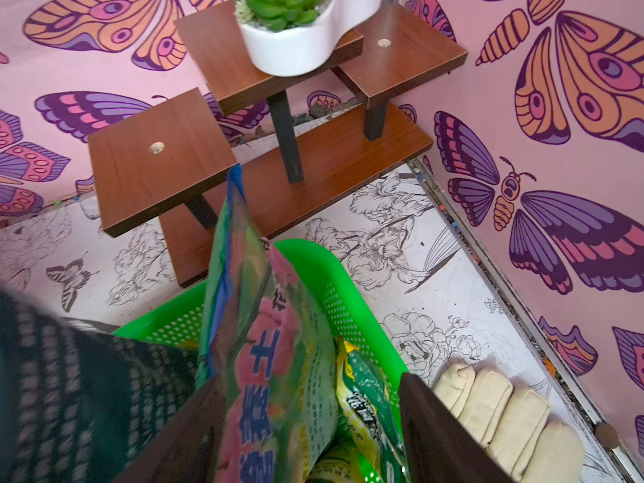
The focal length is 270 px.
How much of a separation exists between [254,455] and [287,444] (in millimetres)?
37

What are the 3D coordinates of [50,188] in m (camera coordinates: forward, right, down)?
(0.493, -0.516, -0.093)

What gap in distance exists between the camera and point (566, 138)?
279 mm

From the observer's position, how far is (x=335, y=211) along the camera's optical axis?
44.7 cm

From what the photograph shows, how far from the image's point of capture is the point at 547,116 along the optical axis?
0.289 meters

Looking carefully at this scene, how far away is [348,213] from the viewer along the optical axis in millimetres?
443

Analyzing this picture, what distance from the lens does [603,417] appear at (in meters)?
0.350

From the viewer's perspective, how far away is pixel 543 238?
34.2 centimetres

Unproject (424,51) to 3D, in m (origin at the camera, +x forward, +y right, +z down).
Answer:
(0.350, 0.130, -0.228)

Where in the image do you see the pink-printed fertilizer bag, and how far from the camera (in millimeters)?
[268,355], 171 millimeters

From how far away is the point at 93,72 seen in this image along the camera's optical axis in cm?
38.5

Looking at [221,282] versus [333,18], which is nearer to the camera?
[221,282]

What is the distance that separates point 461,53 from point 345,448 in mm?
443

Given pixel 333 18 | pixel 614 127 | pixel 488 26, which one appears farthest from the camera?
pixel 488 26

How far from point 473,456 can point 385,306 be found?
31.8 cm

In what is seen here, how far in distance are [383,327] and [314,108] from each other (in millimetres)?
417

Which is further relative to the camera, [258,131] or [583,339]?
[258,131]

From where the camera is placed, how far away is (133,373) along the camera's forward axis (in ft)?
0.457

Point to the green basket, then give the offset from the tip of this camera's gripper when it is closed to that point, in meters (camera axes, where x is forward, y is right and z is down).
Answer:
(310, 251), offset (0.218, -0.012, -0.038)
